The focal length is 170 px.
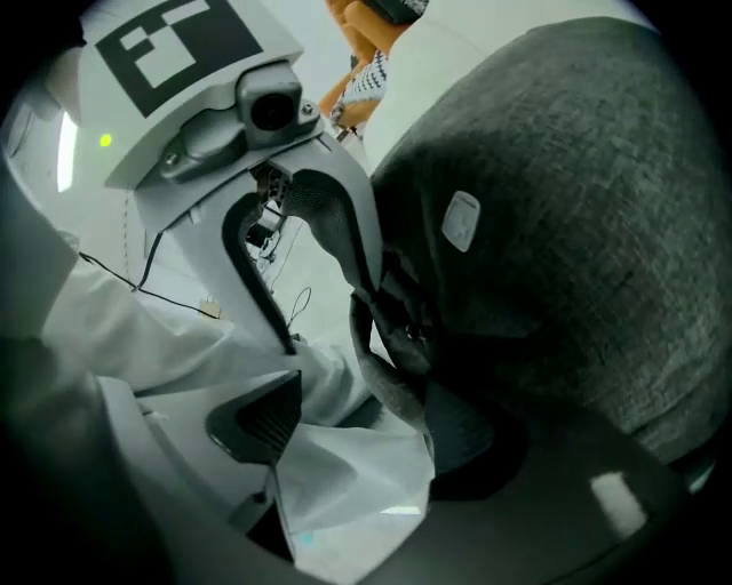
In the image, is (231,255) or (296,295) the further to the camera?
(296,295)

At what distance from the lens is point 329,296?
711 mm

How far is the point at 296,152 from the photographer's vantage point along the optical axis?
9.2 centimetres

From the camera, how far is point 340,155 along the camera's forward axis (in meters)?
0.10

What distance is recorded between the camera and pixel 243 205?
0.09m

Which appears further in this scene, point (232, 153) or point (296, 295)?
point (296, 295)

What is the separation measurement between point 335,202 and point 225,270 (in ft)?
0.27

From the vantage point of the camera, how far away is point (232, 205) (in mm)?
80

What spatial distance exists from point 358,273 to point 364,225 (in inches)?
1.33

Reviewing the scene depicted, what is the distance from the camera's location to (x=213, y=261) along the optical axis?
0.08 metres

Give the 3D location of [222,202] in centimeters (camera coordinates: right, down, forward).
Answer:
(-8.3, -5.1, 7.6)

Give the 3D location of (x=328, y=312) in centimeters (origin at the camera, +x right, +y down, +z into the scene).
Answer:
(-14.7, 8.7, 67.5)

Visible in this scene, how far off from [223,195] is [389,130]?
14.10 inches

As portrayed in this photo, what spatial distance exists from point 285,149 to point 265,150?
0.01m

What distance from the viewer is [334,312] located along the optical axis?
64.4 cm

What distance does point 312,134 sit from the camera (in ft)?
0.30

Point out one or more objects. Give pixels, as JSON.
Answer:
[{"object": "handle", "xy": [383, 367]}]
